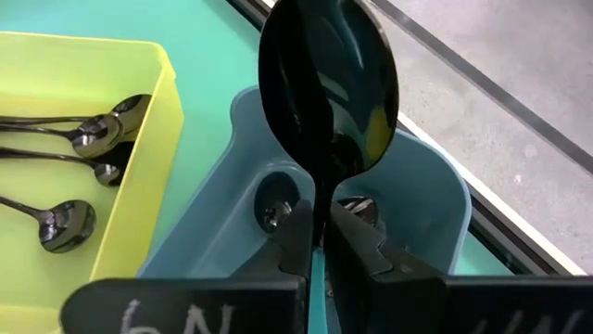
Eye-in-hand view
The spot at pixel (385, 218) — depth?
Answer: roughly 21.4 centimetres
camera to the black spoon at (330, 83) distance pls
Answer: roughly 8.2 centimetres
Is the distance from the camera to the spot at pixel (432, 58) greater than the distance to the grey-blue bin at (222, 231)?
Answer: yes
The spot at pixel (267, 201) is less than 50 centimetres from camera, true?
Answer: yes
distance from camera to the spot at pixel (238, 222)?
Answer: roughly 21.9 centimetres
Pick the farther one: the spot at pixel (477, 143) or the spot at pixel (474, 44).
Answer: the spot at pixel (474, 44)
